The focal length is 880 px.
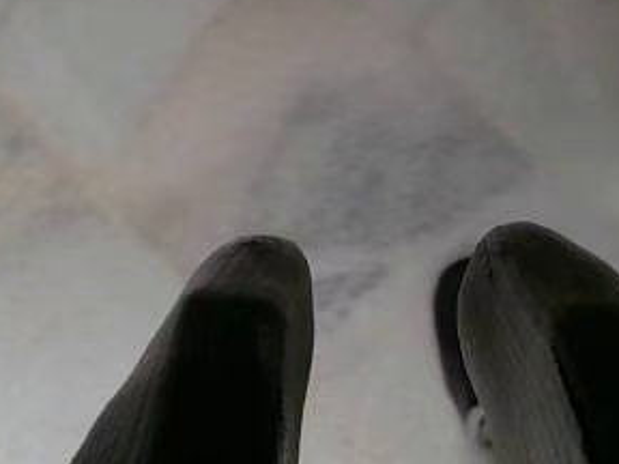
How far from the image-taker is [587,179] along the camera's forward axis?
634 millimetres

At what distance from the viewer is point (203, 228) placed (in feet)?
2.236

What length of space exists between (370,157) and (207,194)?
5.09 inches

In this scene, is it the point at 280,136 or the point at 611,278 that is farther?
the point at 280,136

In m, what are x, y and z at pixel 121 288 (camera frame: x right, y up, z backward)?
(-0.147, -0.045, -0.694)

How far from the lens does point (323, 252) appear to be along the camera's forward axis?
666mm

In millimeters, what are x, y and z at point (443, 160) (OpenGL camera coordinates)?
(100, 53, -650)

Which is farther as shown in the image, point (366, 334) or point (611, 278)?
point (366, 334)

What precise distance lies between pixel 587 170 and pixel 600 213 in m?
0.033

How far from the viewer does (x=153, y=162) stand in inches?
27.04

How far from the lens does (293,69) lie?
0.667m

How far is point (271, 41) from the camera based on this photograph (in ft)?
2.193

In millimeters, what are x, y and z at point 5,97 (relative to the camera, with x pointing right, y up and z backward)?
(-244, 108, -707)

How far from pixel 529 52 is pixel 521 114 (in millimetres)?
46

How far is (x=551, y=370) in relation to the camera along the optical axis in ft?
0.227

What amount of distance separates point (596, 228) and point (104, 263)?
376 millimetres

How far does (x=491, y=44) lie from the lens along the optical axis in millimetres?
643

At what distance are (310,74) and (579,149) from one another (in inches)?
8.14

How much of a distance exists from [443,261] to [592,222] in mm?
111

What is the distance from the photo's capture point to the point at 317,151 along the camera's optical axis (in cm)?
66.5
